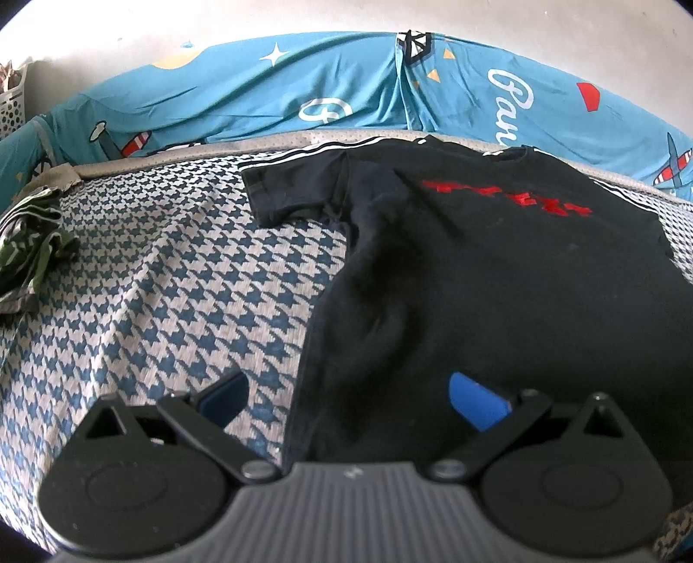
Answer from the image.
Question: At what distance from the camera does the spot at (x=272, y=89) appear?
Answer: 15.0 inches.

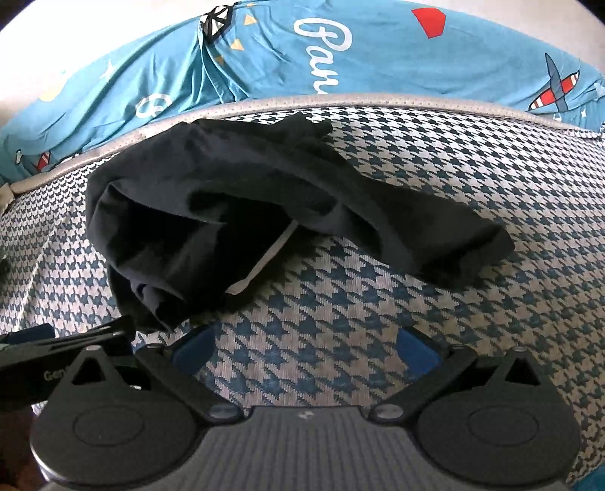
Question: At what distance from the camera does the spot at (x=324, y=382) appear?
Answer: 7.0 inches.

